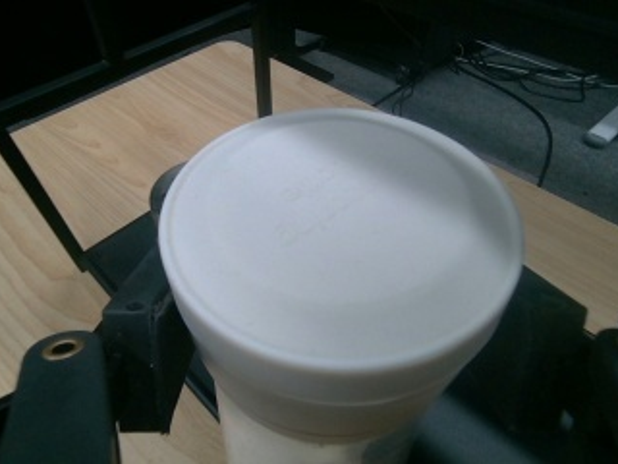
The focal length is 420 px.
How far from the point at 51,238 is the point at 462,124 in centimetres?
166.9

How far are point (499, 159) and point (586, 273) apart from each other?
1.371 metres

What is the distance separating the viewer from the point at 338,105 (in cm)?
47.2

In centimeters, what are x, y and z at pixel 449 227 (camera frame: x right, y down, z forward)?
(2.2, -0.1, 6.7)

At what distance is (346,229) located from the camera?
0.066 meters

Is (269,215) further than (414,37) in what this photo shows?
No

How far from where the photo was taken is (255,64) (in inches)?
13.26

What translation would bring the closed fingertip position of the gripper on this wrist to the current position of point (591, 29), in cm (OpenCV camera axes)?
(11.5, -9.1, 6.7)

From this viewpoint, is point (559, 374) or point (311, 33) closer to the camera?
point (559, 374)

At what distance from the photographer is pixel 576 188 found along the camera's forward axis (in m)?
1.472

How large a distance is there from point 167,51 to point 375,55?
1.886 meters

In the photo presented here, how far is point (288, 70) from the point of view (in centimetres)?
51.9

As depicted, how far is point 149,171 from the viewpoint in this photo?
1.275ft

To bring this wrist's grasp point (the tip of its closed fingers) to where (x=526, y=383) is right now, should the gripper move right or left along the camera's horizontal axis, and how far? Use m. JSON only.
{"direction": "right", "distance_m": 0.037}

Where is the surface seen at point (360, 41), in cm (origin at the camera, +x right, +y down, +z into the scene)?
(23.5, -88.3, 196.7)

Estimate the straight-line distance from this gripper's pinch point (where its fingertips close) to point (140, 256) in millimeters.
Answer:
235

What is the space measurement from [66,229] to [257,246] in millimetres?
269

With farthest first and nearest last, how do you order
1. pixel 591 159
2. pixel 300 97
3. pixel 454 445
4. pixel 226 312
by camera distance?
pixel 591 159 > pixel 300 97 > pixel 454 445 > pixel 226 312

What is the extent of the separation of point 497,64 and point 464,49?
6.56 inches

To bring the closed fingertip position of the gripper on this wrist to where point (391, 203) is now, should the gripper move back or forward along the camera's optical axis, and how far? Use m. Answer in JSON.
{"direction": "back", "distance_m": 0.043}

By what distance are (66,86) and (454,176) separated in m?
0.239

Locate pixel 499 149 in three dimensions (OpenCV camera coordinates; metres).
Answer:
(0.707, -0.307, 1.618)

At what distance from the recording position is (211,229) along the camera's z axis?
0.212ft

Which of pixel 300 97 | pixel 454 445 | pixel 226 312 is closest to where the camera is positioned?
pixel 226 312

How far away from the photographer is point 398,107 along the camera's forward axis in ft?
5.878

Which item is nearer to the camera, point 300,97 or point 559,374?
point 559,374

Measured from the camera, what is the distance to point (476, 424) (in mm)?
243
